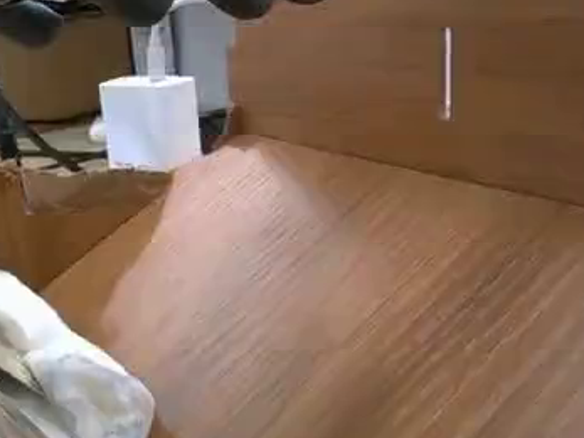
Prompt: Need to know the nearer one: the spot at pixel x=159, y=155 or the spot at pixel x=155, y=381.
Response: The spot at pixel x=155, y=381

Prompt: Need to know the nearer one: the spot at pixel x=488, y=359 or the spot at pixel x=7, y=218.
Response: The spot at pixel x=488, y=359

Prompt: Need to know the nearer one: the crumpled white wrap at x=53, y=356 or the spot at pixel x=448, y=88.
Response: The crumpled white wrap at x=53, y=356

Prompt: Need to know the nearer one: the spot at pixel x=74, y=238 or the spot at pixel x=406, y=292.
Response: The spot at pixel x=406, y=292

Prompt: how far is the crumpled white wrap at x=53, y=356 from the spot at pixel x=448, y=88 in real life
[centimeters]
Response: Approx. 13.3 centimeters

